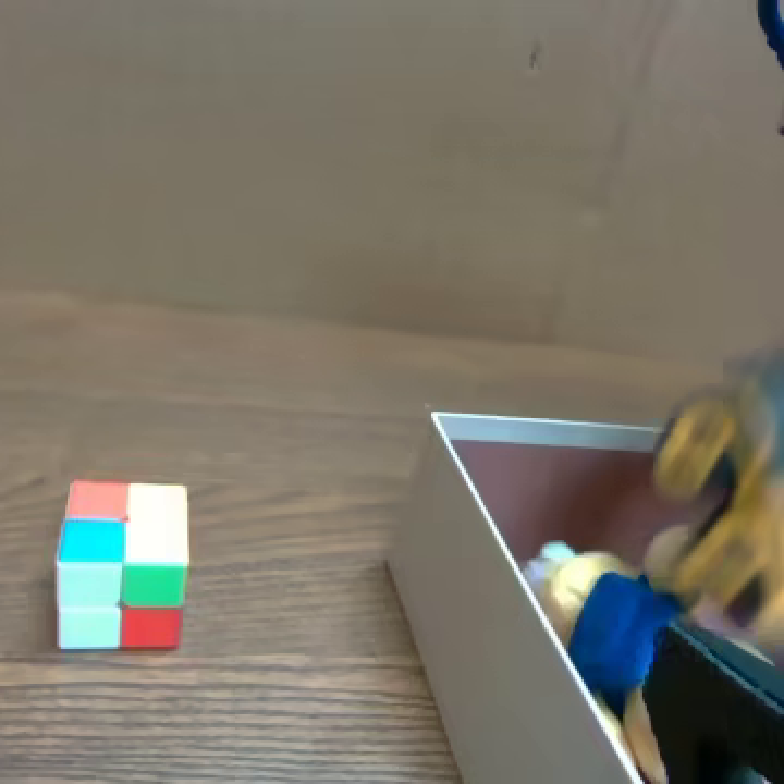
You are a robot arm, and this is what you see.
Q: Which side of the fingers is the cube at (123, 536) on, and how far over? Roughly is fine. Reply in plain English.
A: It comes to 3 inches left.
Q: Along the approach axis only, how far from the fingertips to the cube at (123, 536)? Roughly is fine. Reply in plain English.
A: Around 6 inches to go.
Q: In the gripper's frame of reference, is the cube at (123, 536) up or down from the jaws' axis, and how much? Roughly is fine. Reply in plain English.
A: The gripper should go 4 inches down.
